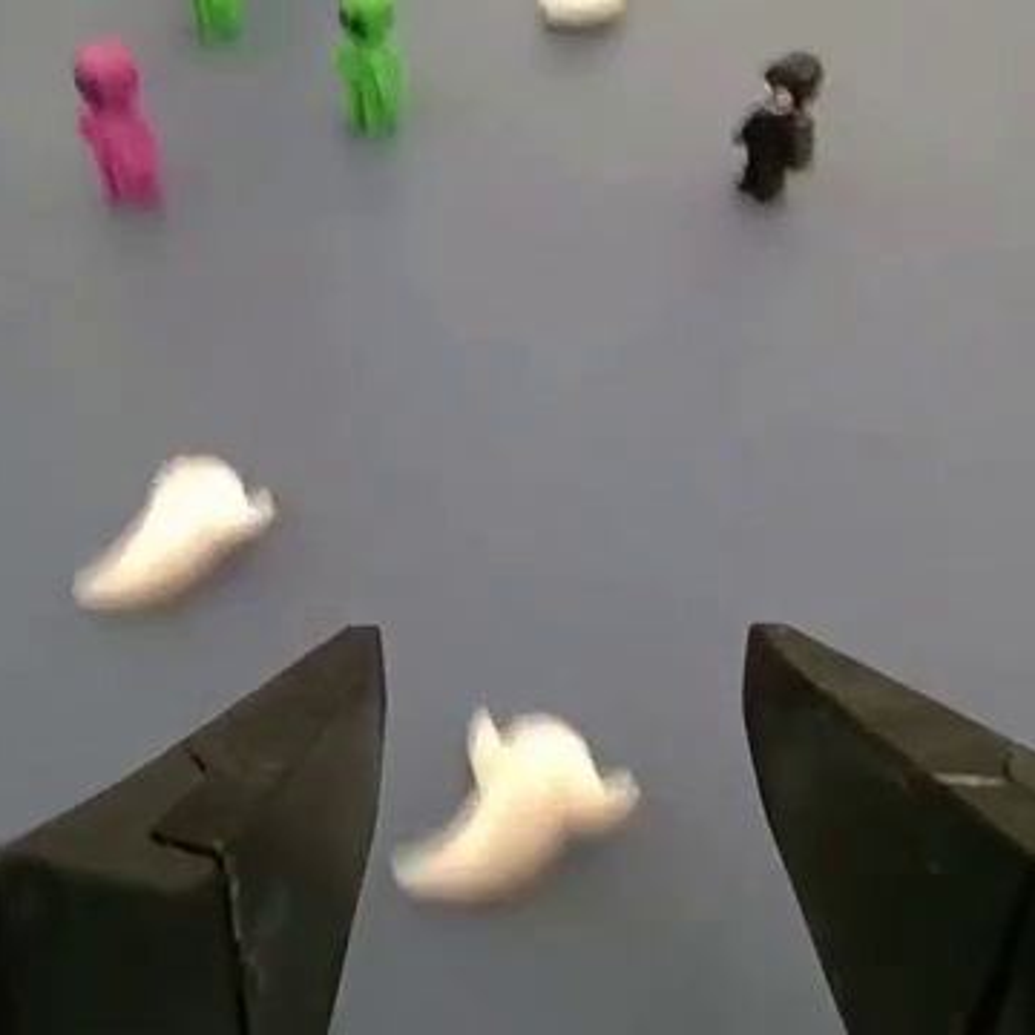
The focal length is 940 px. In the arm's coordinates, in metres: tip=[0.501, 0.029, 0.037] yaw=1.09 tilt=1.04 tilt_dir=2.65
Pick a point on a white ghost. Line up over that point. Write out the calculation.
White ghost: pixel (541, 803)
Spot straight below the gripper: (556, 771)
Error right in the picture ≈ -0.002 m
Error up in the picture ≈ -0.005 m
Picture right, in the arm's axes = (cos(yaw), sin(yaw)) = (cos(1.09), sin(1.09)) = (0.462, 0.887)
Picture up, in the arm's axes = (-sin(yaw), cos(yaw)) = (-0.887, 0.462)
Move = error right × picture right + error up × picture up = -0.002 × (0.462, 0.887) + (-0.005) × (-0.887, 0.462) = (0.004, -0.004) m
Goal = tip + move = (0.501, 0.029) + (0.004, -0.004) = (0.505, 0.025) m
Length of the move = √(0.004² + (-0.004)²) = 0.006 m
Lined up already (within 0.02 m)? 0.006 < 0.02, so yes
